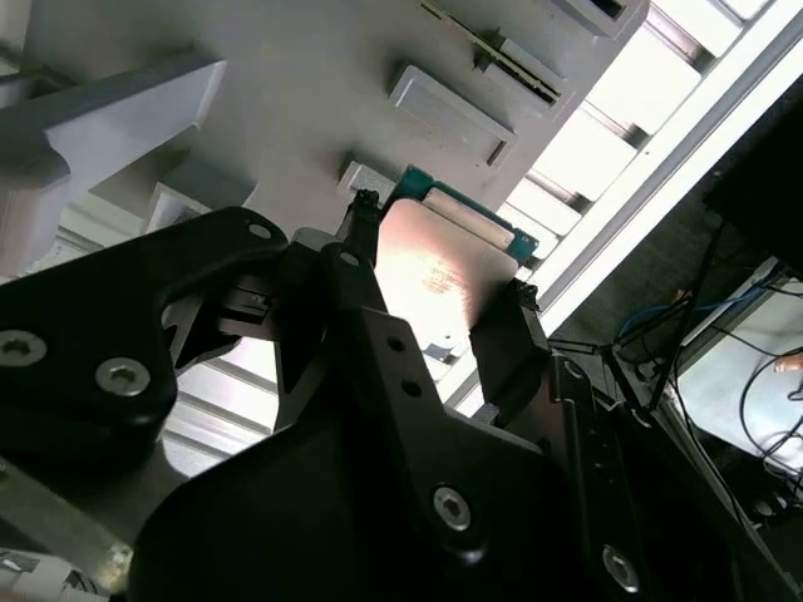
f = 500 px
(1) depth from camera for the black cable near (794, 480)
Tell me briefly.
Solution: 60.5in, roughly.
